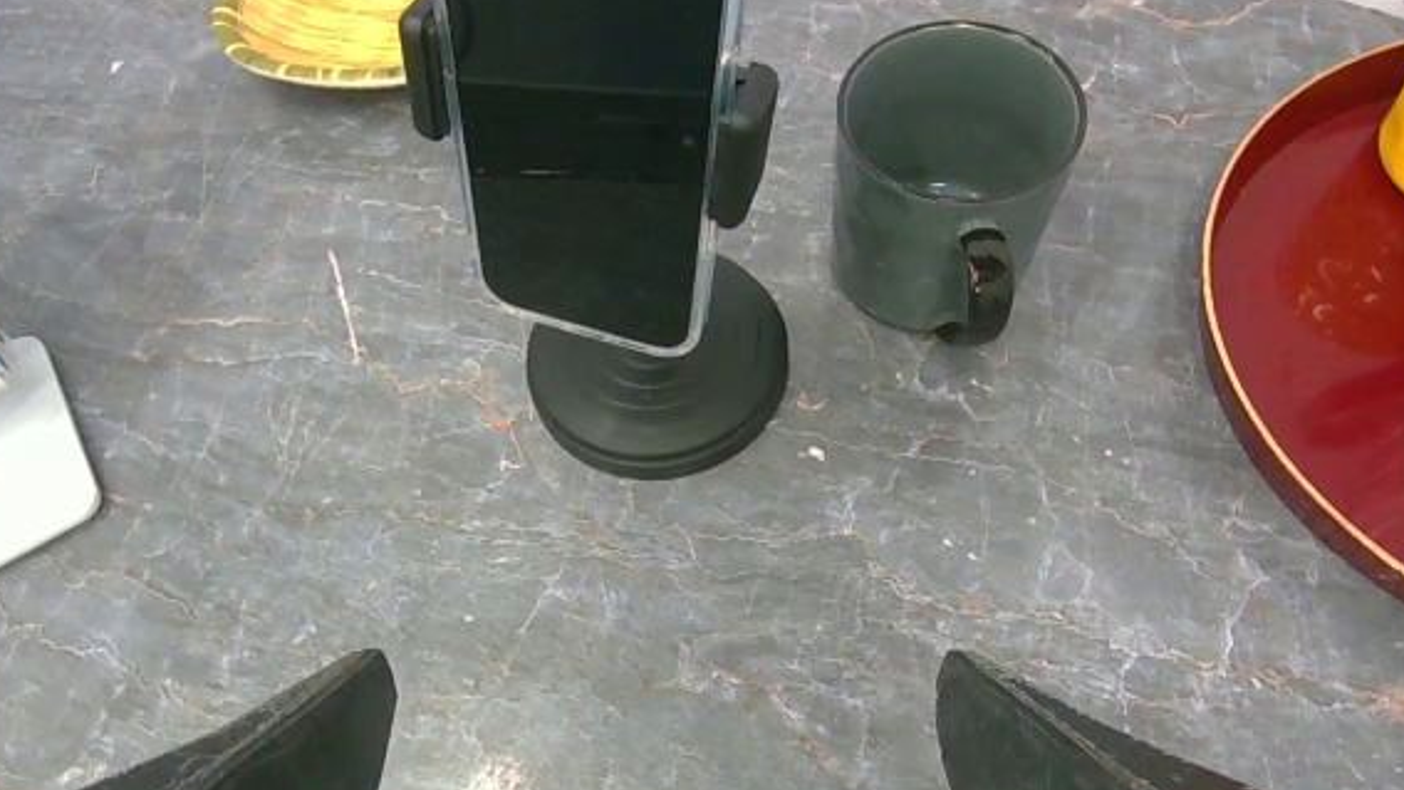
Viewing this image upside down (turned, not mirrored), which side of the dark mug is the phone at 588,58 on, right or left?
right
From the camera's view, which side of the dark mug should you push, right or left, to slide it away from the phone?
left
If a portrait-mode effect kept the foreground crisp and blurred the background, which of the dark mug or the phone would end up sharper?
the phone
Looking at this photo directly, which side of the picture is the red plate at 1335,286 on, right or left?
right
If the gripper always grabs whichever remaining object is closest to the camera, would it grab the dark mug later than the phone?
yes
